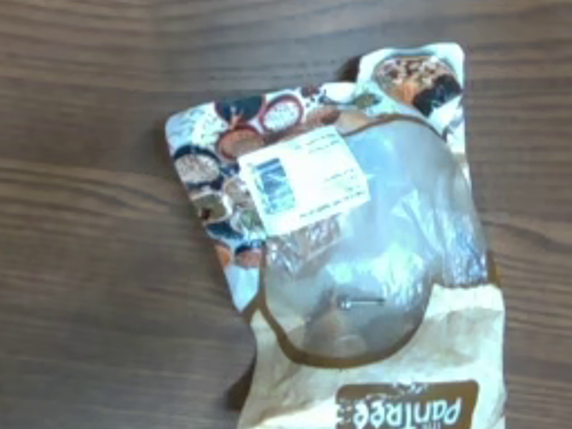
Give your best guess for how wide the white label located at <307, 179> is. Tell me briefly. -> Around 47 millimeters across.
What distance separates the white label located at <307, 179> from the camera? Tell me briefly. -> About 317 millimeters from the camera.
